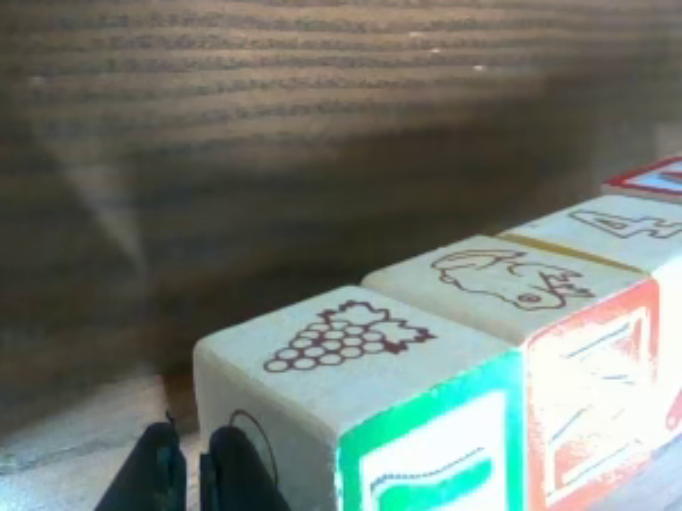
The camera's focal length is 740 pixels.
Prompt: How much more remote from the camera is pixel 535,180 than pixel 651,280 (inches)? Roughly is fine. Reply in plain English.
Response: The gap is 2 inches.

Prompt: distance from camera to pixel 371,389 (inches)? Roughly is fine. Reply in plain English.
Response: The camera is 3 inches from pixel 371,389.

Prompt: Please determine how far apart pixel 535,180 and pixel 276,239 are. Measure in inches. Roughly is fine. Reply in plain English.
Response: They're about 3 inches apart.

